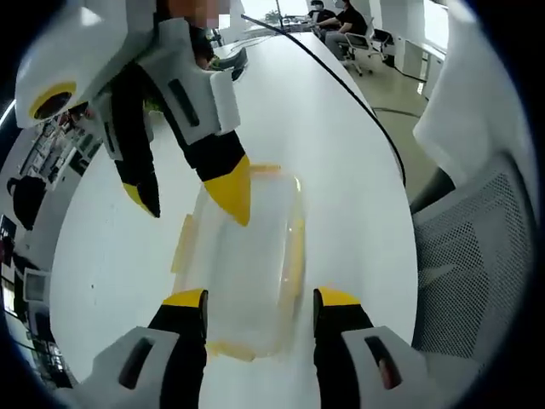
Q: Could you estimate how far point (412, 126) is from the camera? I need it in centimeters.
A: Roughly 125.3 centimeters.
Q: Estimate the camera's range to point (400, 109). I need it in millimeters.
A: Roughly 1383 millimeters.
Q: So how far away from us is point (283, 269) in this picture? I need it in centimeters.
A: Roughly 20.3 centimeters.
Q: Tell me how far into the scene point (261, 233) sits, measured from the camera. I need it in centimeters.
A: Roughly 22.9 centimeters.
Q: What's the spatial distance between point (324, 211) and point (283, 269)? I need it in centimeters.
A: Roughly 9.0 centimeters.
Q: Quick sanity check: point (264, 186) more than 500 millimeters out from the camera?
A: No.
